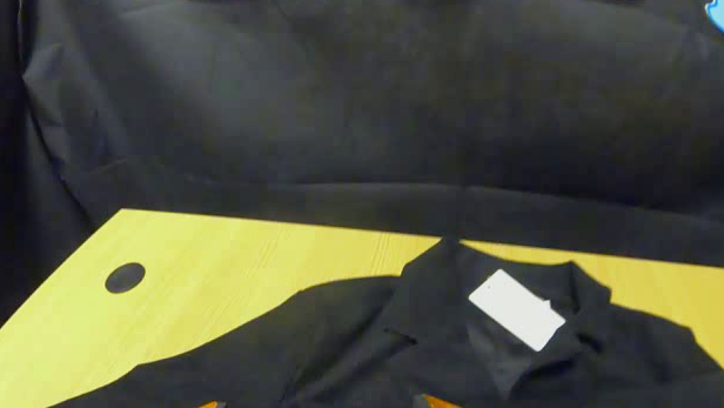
Along the viewing direction, how far away is the spot at pixel column 18, row 188? Use inches. -> Approximately 24.0 inches.
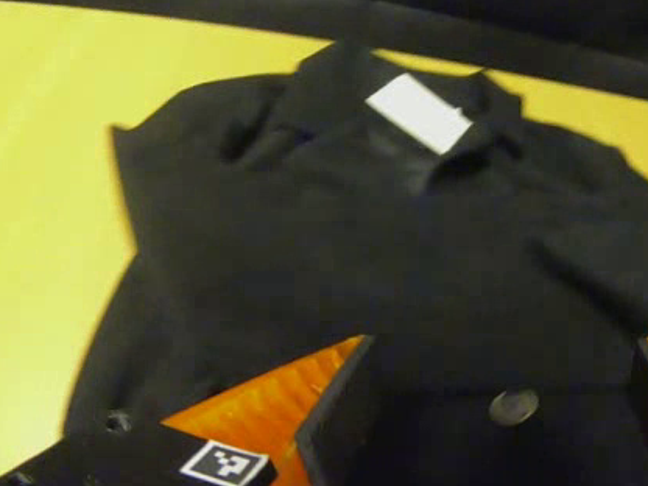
Along the viewing direction, how far away is the spot at pixel column 338, row 130? Use inches. -> Approximately 14.8 inches.
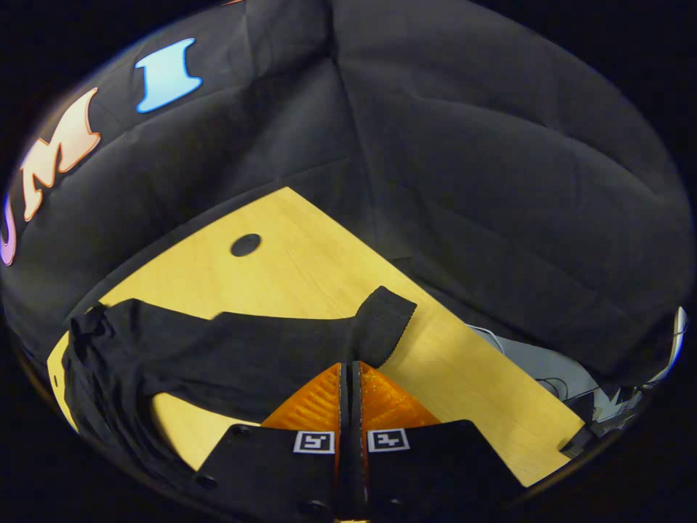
Along the viewing direction, how far away is the spot at pixel column 201, row 176? Use inches. -> Approximately 20.2 inches.
